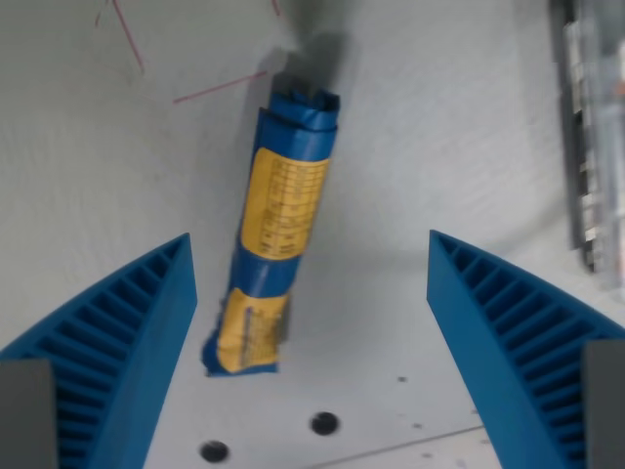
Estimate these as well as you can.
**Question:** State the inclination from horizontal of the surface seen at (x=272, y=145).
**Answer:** 44 deg

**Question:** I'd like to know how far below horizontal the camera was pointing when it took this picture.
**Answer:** 64 deg

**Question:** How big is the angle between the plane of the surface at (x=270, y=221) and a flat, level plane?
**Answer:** 14 deg

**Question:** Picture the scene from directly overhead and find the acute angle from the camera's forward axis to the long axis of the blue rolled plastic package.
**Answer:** 15 deg

